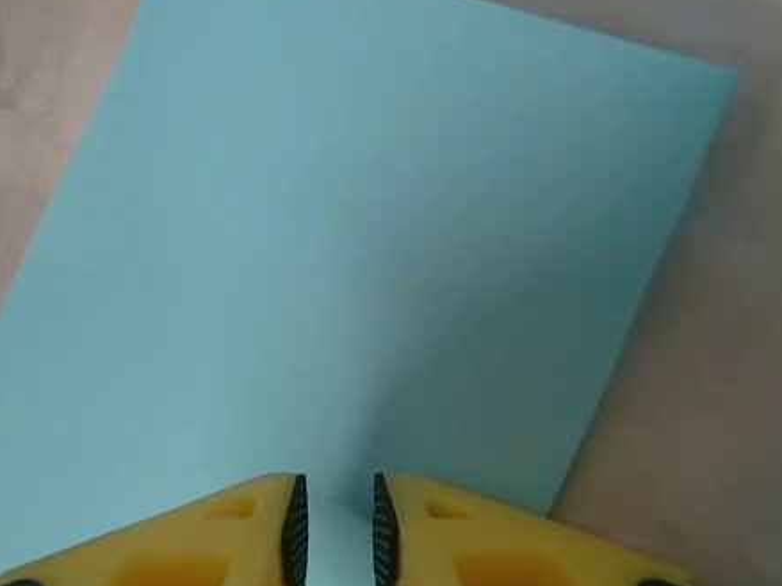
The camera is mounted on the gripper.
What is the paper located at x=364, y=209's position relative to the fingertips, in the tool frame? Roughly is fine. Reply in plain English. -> It needs 3mm right, 35mm up and 18mm forward.
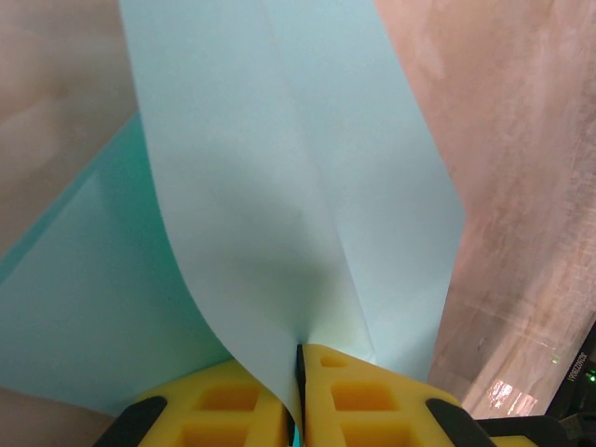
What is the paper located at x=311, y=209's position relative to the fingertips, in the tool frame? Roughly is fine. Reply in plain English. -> It needs 3mm right, 40mm up and 3mm forward.
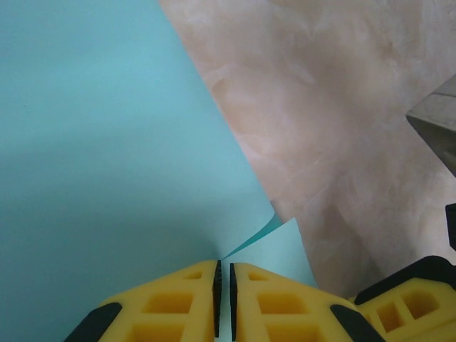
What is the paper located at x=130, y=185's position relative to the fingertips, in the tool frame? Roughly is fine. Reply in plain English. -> It needs 30mm left, 30mm up and 7mm forward.
